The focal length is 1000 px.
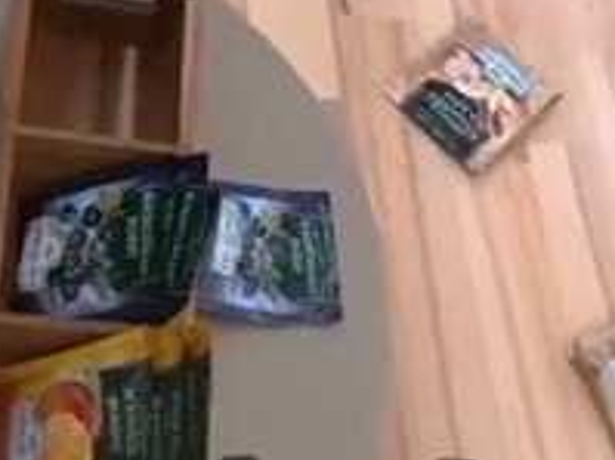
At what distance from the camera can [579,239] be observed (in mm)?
502

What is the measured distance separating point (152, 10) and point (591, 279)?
24.2 centimetres

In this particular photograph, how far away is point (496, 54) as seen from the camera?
1.740 feet

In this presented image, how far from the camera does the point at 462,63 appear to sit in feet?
1.72

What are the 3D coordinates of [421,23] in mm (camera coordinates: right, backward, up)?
(58, -534, 105)

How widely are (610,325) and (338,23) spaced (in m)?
0.20

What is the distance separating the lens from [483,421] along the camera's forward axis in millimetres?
439

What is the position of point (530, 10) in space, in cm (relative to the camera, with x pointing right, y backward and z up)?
(12.0, -56.2, 11.7)

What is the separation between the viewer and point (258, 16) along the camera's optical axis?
1.650 feet

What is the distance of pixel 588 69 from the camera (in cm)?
55.6

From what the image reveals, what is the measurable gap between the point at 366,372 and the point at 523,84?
0.18 meters

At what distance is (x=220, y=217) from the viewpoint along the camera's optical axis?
0.42 m

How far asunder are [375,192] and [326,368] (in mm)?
94

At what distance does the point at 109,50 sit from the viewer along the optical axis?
450 millimetres

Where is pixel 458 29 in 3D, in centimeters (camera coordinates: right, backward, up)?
(7.8, -53.6, 10.2)

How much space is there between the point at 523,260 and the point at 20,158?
240 millimetres

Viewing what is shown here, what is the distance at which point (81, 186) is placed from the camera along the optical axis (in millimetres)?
388
